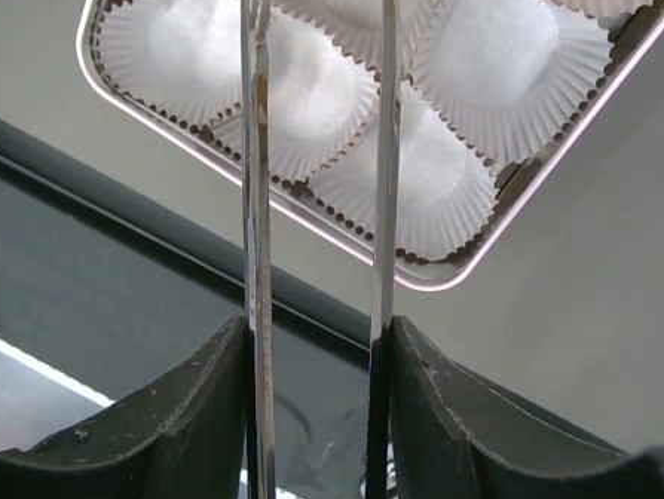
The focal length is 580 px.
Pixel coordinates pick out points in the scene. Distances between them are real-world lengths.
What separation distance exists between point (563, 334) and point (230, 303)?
180mm

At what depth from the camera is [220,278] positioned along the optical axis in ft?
1.10

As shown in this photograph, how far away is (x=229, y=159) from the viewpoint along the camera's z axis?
24.8cm

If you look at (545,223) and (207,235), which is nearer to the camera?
(545,223)

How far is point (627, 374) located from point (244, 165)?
216mm

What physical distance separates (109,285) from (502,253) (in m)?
0.23

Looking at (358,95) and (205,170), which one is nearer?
(358,95)

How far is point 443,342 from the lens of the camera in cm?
31.2

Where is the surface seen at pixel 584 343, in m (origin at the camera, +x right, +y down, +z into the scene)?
(0.127, 0.047, 0.290)

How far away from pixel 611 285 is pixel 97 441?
25.9 cm

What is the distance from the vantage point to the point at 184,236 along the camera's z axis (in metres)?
0.33

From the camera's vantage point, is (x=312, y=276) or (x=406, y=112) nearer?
(x=406, y=112)

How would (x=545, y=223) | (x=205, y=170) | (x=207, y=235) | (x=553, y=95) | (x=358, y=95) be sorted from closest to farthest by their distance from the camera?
(x=553, y=95)
(x=358, y=95)
(x=545, y=223)
(x=205, y=170)
(x=207, y=235)

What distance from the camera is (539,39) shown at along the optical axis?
0.693ft

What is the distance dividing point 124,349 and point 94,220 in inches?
3.34

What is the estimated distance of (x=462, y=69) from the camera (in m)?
0.23

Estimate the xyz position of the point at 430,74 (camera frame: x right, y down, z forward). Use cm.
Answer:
(3.7, -6.7, 22.2)

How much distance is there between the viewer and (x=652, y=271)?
10.46 inches

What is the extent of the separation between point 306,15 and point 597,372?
223 mm

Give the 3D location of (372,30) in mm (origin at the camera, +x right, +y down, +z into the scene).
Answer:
(16, -86, 227)

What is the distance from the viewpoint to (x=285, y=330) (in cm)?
33.4

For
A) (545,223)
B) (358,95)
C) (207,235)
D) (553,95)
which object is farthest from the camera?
(207,235)

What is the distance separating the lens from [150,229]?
335 mm
